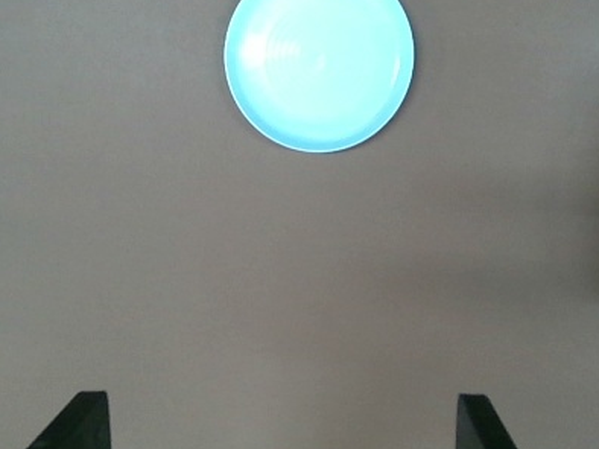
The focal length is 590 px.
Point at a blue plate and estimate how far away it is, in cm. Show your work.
Location: (320, 34)
Edge pixels: (225, 54), (412, 54)
Size in pixels = 412 - 225 = 187 px
Physical size ≈ 18.4 cm
Distance from the camera = focal length × physical size / size in pixels = 590 × 18.4 / 187 = 58.1 cm
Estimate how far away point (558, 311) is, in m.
0.627
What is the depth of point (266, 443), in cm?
67.3
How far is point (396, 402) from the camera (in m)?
0.655
